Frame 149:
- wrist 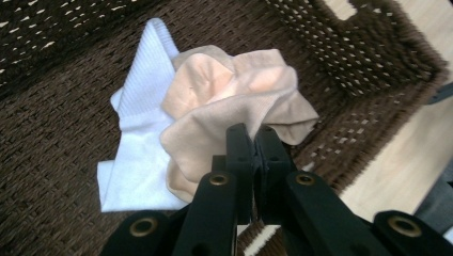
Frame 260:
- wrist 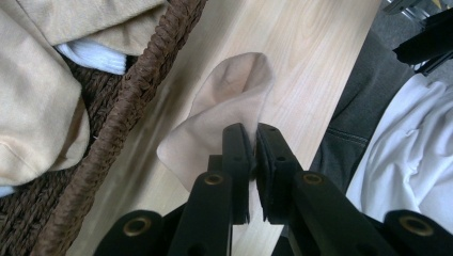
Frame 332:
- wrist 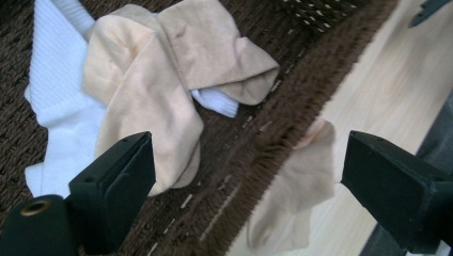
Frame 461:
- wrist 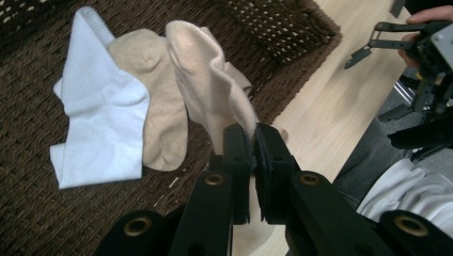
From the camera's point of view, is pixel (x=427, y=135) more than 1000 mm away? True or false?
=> False.
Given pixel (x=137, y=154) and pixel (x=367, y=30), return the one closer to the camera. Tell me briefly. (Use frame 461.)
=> That would be pixel (x=137, y=154).
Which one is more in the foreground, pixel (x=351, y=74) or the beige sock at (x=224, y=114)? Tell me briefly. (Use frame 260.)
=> the beige sock at (x=224, y=114)
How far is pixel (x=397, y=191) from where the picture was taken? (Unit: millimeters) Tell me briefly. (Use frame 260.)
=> That's 295 mm.
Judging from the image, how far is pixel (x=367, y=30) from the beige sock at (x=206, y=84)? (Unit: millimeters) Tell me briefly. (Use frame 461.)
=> Best guess: 409 mm.
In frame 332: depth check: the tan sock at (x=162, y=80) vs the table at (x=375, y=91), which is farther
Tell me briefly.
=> The table, I'd say.
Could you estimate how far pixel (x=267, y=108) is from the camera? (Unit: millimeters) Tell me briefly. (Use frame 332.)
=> I'd say 197 mm.
